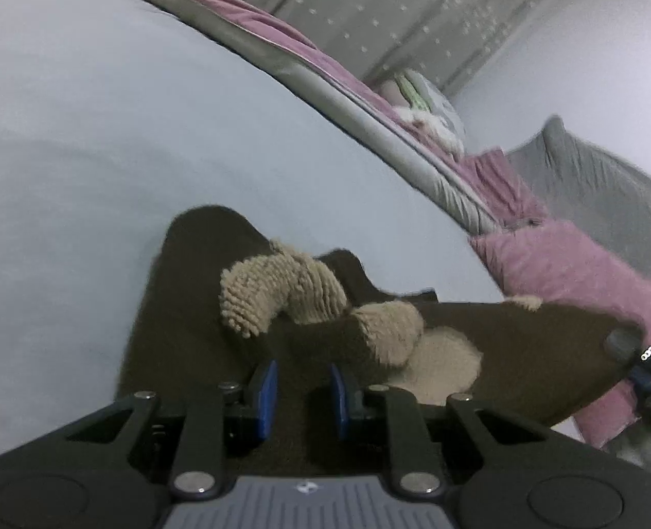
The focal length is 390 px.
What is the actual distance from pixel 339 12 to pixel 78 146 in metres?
2.160

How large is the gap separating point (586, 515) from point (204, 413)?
84 mm

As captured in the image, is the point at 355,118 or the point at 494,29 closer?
the point at 355,118

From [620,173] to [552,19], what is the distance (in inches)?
62.75

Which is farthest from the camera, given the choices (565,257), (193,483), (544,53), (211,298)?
(544,53)

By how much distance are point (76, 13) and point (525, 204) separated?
1.356m

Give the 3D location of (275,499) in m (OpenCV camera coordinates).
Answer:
(-0.008, 0.039, 0.054)

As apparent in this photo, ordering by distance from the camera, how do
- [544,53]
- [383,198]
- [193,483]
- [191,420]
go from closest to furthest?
[193,483] < [191,420] < [383,198] < [544,53]

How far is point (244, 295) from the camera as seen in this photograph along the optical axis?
0.173 meters

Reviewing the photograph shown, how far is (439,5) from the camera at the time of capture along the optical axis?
74.69 inches

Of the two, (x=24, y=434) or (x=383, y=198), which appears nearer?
(x=24, y=434)

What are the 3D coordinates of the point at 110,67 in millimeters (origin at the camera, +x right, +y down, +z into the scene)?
(-233, -221, 333)

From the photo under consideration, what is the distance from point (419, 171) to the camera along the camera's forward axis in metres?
0.957

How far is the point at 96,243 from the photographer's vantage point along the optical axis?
0.585ft

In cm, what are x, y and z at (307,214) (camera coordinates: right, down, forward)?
(-1.8, -5.1, 39.1)

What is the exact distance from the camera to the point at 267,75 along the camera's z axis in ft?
2.598

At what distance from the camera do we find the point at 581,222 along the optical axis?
43.83 inches

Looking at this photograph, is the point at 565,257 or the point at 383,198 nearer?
the point at 383,198

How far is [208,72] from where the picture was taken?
1.742ft

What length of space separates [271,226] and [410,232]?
0.357 m

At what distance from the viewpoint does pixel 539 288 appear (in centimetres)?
78.8

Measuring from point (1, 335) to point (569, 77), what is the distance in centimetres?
235.9

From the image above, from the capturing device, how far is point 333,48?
1.999 meters
